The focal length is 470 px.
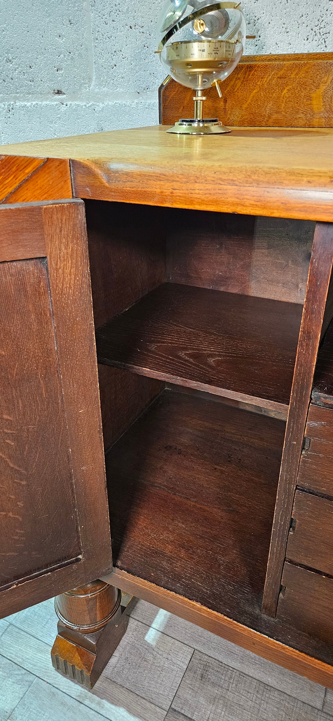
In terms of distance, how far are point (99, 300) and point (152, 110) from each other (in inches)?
22.7

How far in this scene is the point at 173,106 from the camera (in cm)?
105

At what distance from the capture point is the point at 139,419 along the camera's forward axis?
1.25 meters

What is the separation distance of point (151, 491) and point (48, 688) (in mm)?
483

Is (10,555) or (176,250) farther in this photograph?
(176,250)

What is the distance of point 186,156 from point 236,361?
0.33 m

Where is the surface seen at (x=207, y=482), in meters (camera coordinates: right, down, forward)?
(0.09, 0.27, 1.06)

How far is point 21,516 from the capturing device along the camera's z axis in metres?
0.71

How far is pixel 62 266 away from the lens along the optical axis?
58 centimetres

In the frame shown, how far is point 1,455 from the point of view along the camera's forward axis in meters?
0.65

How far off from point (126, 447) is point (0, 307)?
656 mm

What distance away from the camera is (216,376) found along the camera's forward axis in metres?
0.73

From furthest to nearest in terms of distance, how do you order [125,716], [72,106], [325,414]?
[72,106], [125,716], [325,414]

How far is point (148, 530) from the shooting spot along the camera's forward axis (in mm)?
952

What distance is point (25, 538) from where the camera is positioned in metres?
0.73

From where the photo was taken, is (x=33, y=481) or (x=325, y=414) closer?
(x=325, y=414)

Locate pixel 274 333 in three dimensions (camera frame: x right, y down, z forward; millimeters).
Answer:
(200, -50, 879)

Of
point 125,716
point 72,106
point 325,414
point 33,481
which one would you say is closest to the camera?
point 325,414

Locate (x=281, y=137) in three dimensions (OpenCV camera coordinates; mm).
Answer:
(184, -355, 755)

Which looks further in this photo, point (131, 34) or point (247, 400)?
point (131, 34)

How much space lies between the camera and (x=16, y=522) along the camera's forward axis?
706mm

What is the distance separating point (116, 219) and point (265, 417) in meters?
0.65

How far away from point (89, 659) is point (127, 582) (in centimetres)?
27
